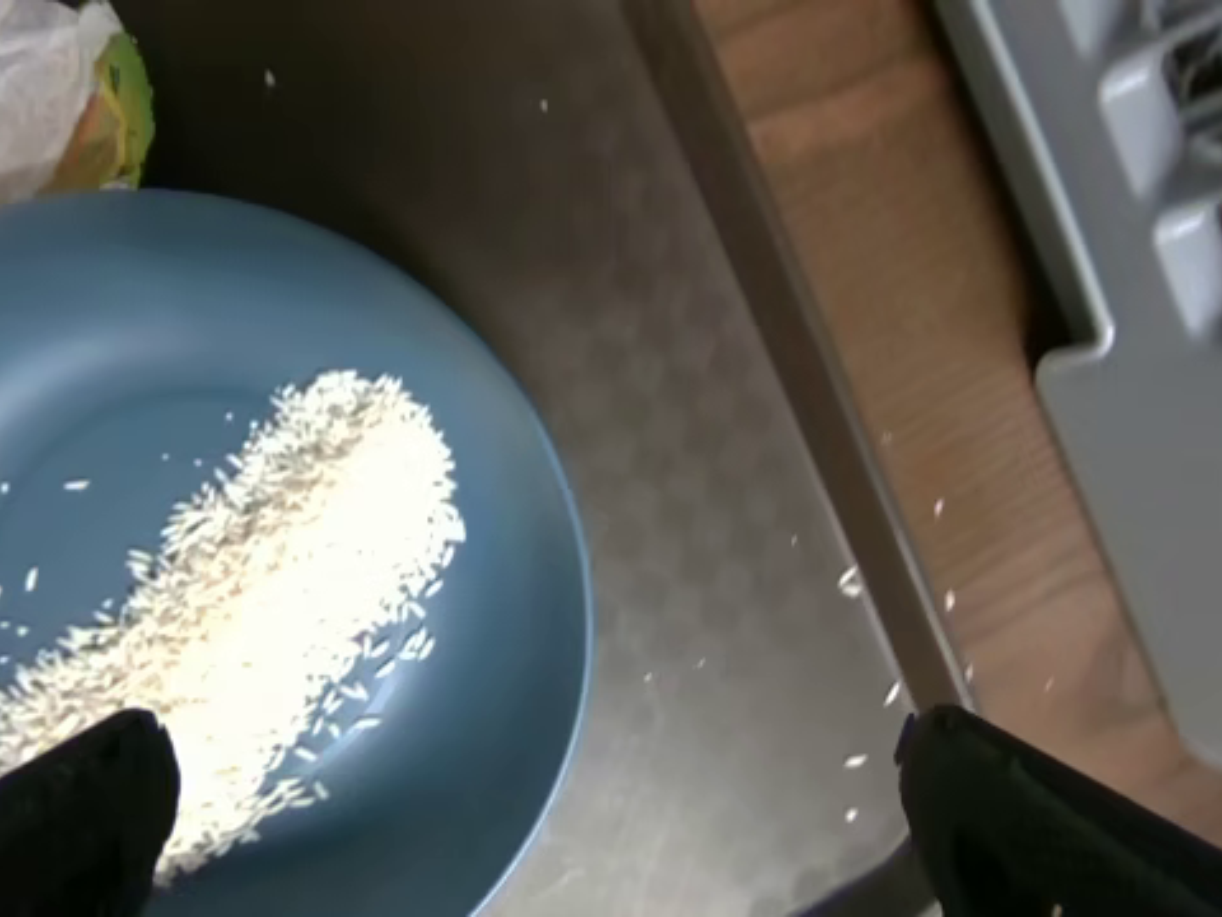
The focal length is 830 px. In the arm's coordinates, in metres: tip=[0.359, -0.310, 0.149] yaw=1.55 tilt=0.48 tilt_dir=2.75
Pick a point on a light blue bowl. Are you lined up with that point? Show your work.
Light blue bowl: at (44, 352)
Going straight down, the gripper lands at: (435, 566)
Offset right in the picture ≈ -0.104 m
Offset up in the picture ≈ 0.059 m
Picture right, in the arm's axes = (cos(yaw), sin(yaw)) = (cos(1.55), sin(1.55)) = (0.021, 1.000)
Picture up, in the arm's axes = (-sin(yaw), cos(yaw)) = (-1.000, 0.021)
Move = offset right × picture right + offset up × picture up = -0.104 × (0.021, 1.000) + 0.059 × (-1.000, 0.021) = (-0.061, -0.103) m
New position = tip + move = (0.359, -0.310) + (-0.061, -0.103) = (0.298, -0.413) m
Distance to move = √((-0.061)² + (-0.103)²) = 0.120 m
Lined up (within 0.02 m)? 0.120 ≥ 0.02, so no
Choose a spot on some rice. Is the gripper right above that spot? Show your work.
Rice: at (304, 548)
Going straight down, the gripper lands at: (435, 566)
Offset right in the picture ≈ -0.037 m
Offset up in the picture ≈ 0.005 m
Picture right, in the arm's axes = (cos(yaw), sin(yaw)) = (cos(1.55), sin(1.55)) = (0.021, 1.000)
Picture up, in the arm's axes = (-sin(yaw), cos(yaw)) = (-1.000, 0.021)
Move = offset right × picture right + offset up × picture up = -0.037 × (0.021, 1.000) + 0.005 × (-1.000, 0.021) = (-0.006, -0.037) m
New position = tip + move = (0.359, -0.310) + (-0.006, -0.037) = (0.353, -0.347) m
Distance to move = √((-0.006)² + (-0.037)²) = 0.037 m
Lined up (within 0.02 m)? 0.037 ≥ 0.02, so no
